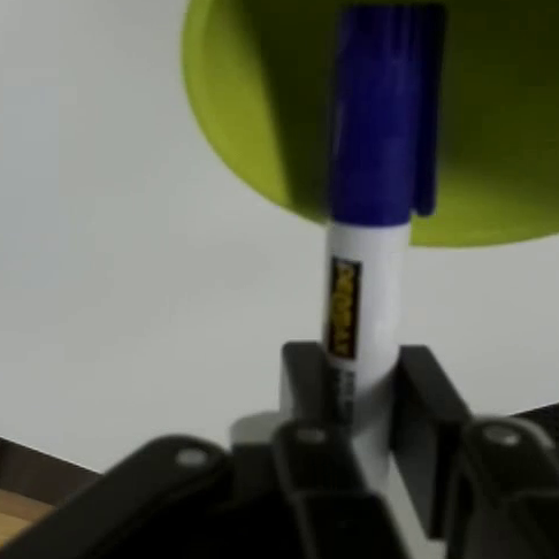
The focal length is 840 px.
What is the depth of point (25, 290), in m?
0.419
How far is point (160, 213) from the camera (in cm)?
34.4
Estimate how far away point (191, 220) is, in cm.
34.3
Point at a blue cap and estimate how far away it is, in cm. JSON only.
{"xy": [387, 66], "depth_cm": 14.0}
